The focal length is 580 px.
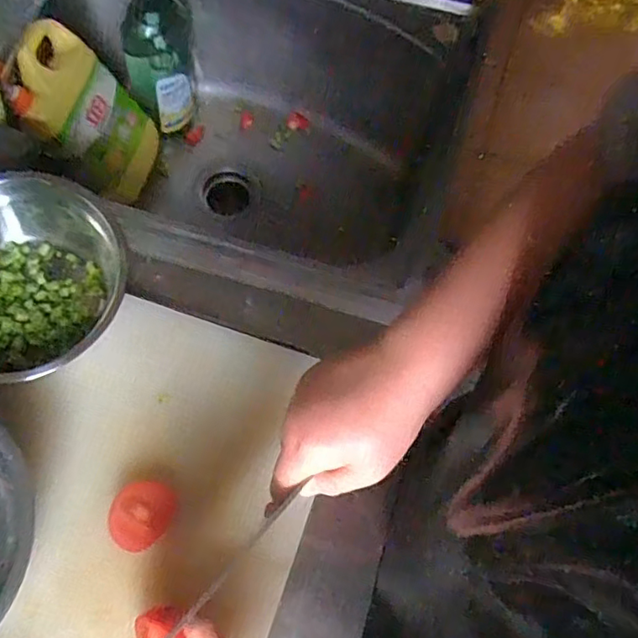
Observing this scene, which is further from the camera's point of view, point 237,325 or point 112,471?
point 237,325

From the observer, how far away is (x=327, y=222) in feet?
3.253

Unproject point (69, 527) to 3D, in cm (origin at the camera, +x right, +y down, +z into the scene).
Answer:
(-21.2, 17.7, 45.7)

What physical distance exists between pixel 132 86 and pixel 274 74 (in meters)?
0.233

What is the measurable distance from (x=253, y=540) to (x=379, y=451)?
0.209 m

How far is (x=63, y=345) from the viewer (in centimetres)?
52.6

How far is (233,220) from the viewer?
3.206 feet

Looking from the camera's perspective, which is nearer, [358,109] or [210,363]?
[210,363]

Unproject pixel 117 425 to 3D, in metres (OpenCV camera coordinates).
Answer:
(-0.182, 0.095, 0.497)

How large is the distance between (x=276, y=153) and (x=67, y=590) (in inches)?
29.88

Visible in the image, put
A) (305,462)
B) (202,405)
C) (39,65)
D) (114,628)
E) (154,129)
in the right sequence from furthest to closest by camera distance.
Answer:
(154,129) > (39,65) > (202,405) > (114,628) > (305,462)

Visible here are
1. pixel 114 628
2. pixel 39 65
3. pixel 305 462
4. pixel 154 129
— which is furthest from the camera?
pixel 154 129

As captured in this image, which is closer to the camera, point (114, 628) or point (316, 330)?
point (114, 628)

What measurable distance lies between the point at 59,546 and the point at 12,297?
0.796ft

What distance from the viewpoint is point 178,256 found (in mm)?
618

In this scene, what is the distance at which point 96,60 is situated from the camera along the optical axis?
83.6cm

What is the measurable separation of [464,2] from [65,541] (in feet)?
2.645

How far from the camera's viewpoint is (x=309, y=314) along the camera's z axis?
0.604 meters

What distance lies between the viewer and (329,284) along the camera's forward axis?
63.1cm

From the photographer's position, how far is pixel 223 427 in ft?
1.736

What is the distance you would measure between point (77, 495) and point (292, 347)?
0.251 metres

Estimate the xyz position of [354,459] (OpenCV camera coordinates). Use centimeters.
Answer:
(2.1, 8.5, 34.5)

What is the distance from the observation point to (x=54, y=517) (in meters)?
0.457
